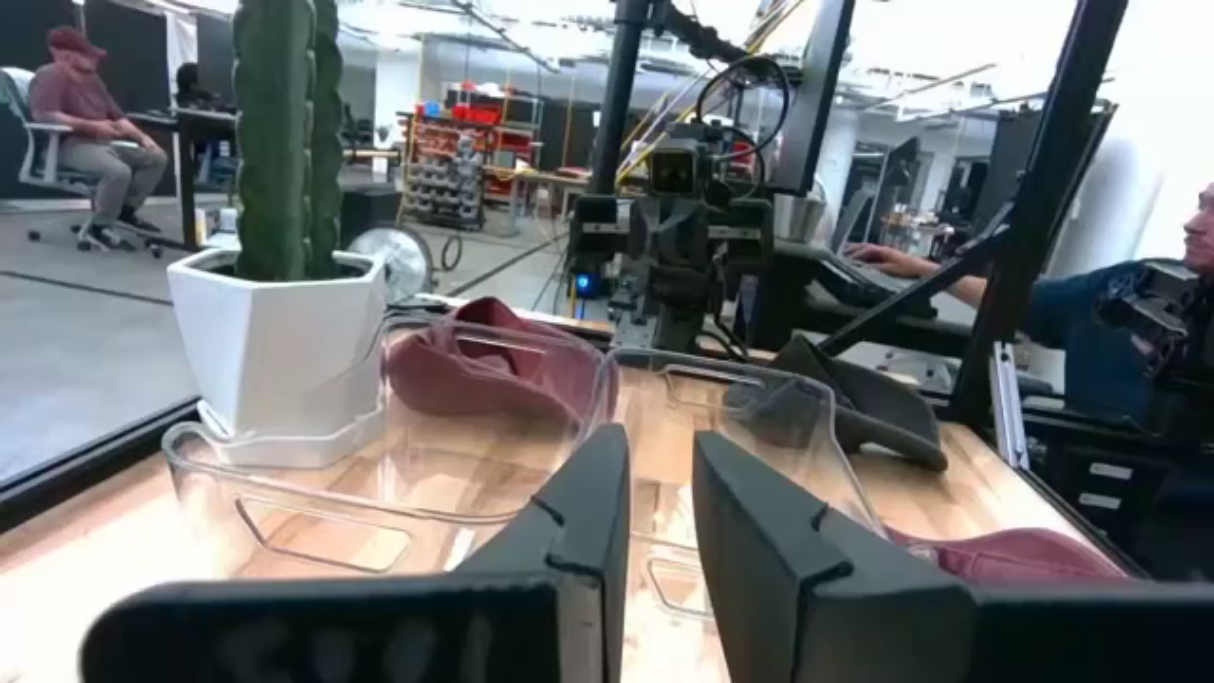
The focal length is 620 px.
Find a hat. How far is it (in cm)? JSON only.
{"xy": [65, 38], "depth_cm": 319.5}
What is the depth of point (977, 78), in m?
3.526
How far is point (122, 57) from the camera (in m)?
3.484
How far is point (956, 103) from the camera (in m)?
3.606
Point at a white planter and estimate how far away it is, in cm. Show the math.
Pixel: (279, 338)
Endpoints: (188, 357), (380, 357)
Span in pixels = 380 - 188 = 192 px
Real span ≈ 13.8 cm
Distance from the camera = focal length * real span / span in pixels = 620 * 13.8 / 192 = 44.6 cm
